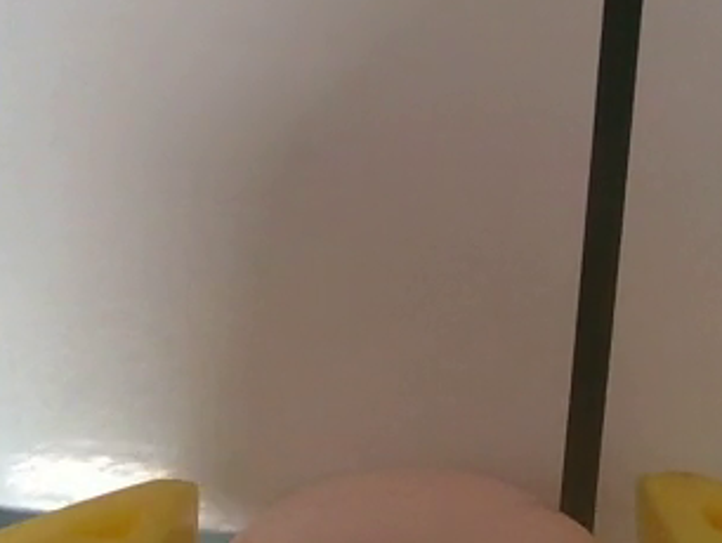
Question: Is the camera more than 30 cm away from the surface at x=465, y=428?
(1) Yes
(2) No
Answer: (2)

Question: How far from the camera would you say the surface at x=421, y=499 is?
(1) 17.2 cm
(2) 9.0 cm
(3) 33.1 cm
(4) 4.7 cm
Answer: (2)

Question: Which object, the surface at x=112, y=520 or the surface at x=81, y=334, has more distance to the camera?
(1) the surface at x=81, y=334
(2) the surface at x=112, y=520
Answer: (1)

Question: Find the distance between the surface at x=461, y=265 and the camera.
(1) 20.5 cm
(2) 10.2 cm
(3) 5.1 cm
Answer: (2)

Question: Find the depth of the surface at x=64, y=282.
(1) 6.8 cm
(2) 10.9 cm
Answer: (2)

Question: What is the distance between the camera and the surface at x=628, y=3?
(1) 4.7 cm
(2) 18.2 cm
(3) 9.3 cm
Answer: (3)

